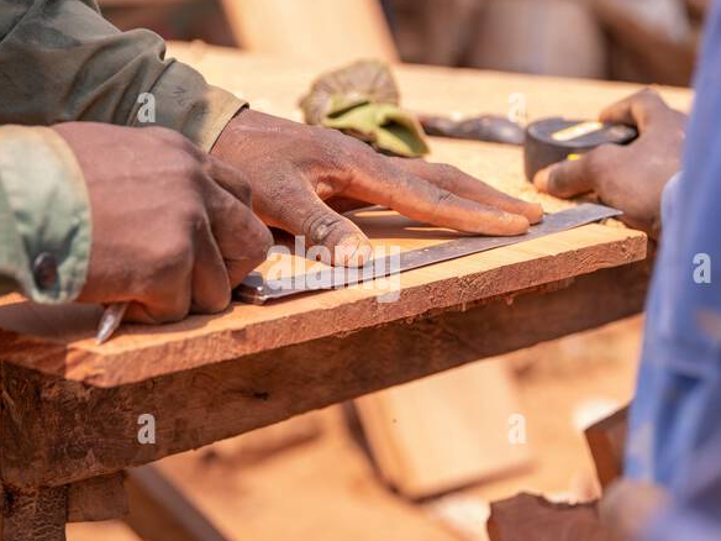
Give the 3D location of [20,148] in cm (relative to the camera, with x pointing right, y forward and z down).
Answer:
(-29, 134, -10)

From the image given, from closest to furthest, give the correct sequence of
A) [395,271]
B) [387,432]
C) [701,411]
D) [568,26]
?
[701,411] → [395,271] → [387,432] → [568,26]

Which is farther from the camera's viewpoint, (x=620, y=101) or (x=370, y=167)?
(x=620, y=101)

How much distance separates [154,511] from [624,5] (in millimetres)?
5103

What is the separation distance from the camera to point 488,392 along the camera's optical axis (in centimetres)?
480

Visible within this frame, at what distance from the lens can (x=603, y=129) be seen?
2196 millimetres

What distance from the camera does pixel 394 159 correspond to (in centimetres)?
189

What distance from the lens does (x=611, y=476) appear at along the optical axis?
2.21m

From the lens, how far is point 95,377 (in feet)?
4.53

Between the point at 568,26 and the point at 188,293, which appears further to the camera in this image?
the point at 568,26

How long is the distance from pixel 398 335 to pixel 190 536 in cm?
126

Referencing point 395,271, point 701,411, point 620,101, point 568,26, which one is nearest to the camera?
point 701,411

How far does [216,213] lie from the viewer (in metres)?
1.47

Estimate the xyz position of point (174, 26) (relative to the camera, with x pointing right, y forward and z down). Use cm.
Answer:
(-67, 570, -88)

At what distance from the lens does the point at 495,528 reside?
6.57 ft

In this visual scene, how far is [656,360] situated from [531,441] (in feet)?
13.4

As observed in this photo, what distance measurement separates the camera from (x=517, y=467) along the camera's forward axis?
15.9 feet

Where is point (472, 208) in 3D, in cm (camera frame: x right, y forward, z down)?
(13, 183, -7)

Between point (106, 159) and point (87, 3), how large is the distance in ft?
1.94

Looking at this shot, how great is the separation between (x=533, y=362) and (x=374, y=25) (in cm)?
167

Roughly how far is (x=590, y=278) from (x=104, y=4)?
2435mm

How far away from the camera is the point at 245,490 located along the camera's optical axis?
4.91m

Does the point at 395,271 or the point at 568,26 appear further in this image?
the point at 568,26
